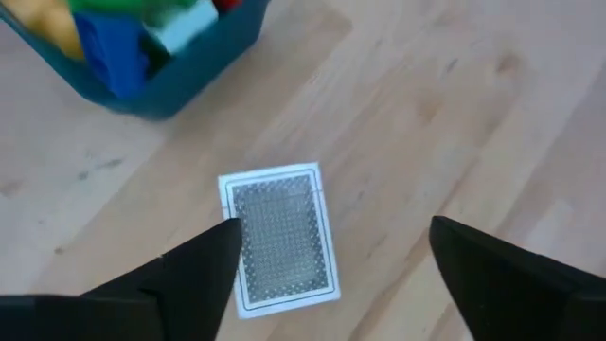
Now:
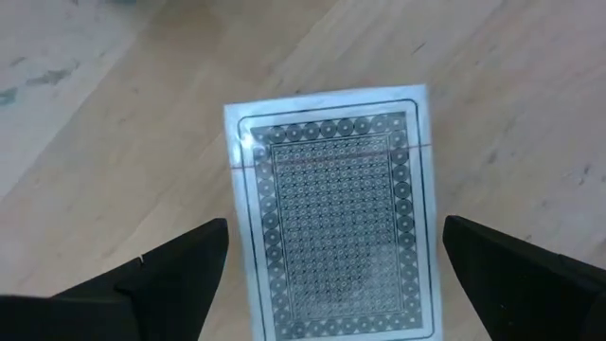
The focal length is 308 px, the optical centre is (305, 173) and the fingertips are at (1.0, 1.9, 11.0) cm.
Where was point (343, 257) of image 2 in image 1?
[284, 251]
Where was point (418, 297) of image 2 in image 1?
[324, 270]
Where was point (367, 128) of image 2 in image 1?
[291, 184]
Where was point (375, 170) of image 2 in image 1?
[297, 205]
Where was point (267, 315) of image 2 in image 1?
[244, 288]
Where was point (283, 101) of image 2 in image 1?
[248, 173]
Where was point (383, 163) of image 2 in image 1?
[300, 201]
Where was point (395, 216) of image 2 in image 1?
[309, 228]
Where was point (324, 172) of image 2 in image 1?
[271, 207]
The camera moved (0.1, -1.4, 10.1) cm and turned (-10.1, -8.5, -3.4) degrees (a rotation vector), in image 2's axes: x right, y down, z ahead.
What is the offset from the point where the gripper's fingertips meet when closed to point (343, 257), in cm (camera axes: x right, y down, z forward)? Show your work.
Same point in image 1: (284, 251)
Lens distortion: small
Corrected for the turn = (284, 251) rotated by (10.1, 8.5, 3.4) degrees = (327, 195)
Parallax in y = 195 - 257 = -62 px
Pixels from centre = 195 - 173 = 22 px
Depth = (focal length * move down - pixels from centre * move ahead) / parallax = (308 * (-1.4) - 22 * 10.1) / (-62) = (-431.2 - 222.2) / (-62) = -653.4 / (-62) = 10.5 cm
Right of the camera = (x - centre x) * depth / focal length = (343 - 305) * 10.5 / 308 = 1.3 cm
Down from the camera = (y - centre y) * depth / focal length = (257 - 173) * 10.5 / 308 = 2.9 cm
From the fingertips = (right, down, depth) - fingertips = (1.3, 2.9, 10.5) - (1.0, 1.9, 11.0) = (0.3, 1.0, -0.5) cm
Between the fingers? yes
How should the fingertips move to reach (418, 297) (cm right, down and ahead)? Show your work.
Same point in image 1: (324, 270)
Lens distortion: small
Corrected for the turn = (324, 270) rotated by (10.1, 8.5, 3.4) degrees = (365, 216)
Parallax in y = 216 - 297 = -81 px
Pixels from centre = 216 - 173 = 43 px
Depth = (focal length * move down - pixels from centre * move ahead) / parallax = (308 * (-1.4) - 43 * 10.1) / (-81) = (-431.2 - 434.3) / (-81) = -865.5 / (-81) = 10.7 cm
Right of the camera = (x - centre x) * depth / focal length = (418 - 305) * 10.7 / 308 = 3.9 cm
Down from the camera = (y - centre y) * depth / focal length = (297 - 173) * 10.7 / 308 = 4.3 cm
From the fingertips = (right, down, depth) - fingertips = (3.9, 4.3, 10.7) - (1.0, 1.9, 11.0) = (2.9, 2.4, -0.3) cm
Between the fingers? no
